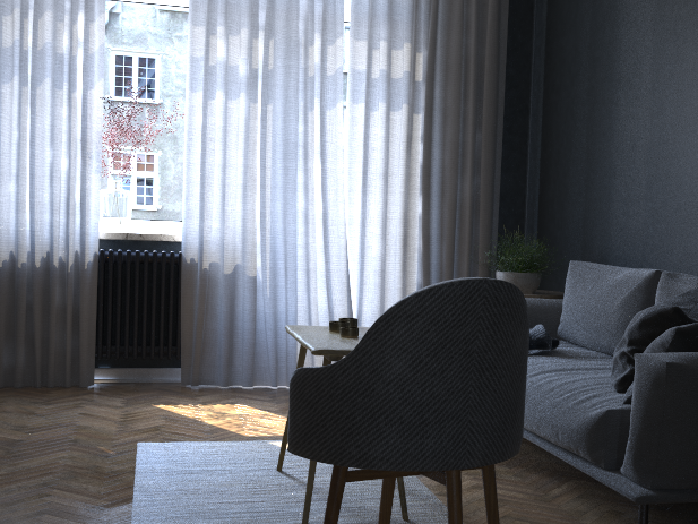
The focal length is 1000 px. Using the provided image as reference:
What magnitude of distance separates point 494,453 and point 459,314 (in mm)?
379

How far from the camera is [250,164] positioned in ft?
18.4

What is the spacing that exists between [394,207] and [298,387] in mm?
3414

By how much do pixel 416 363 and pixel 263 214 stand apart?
11.2ft

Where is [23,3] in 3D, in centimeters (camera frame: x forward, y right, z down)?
(536, -168, -133)

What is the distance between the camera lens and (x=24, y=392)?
5.32 m

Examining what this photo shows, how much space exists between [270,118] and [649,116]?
6.89ft

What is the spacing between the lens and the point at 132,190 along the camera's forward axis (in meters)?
5.92

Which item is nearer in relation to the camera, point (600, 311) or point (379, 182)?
point (600, 311)

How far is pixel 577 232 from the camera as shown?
5.37m

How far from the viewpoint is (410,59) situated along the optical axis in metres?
5.79

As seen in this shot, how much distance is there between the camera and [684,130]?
427 centimetres

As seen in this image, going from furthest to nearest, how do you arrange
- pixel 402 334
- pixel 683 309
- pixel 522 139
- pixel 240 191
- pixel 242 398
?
pixel 522 139 > pixel 240 191 > pixel 242 398 > pixel 683 309 > pixel 402 334

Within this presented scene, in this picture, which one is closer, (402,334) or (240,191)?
(402,334)

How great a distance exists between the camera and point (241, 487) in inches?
138

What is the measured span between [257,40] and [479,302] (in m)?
3.64

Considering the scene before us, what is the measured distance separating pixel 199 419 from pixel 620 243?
219 centimetres

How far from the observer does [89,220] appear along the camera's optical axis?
547 cm

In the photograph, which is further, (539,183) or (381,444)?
(539,183)

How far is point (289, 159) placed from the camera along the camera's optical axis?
5633mm

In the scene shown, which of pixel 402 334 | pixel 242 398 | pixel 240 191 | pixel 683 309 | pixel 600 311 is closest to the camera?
pixel 402 334

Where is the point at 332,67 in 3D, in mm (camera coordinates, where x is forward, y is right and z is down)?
(5665, -92, -1091)

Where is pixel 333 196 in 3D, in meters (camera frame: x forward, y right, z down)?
(5.68, -0.09, -0.37)
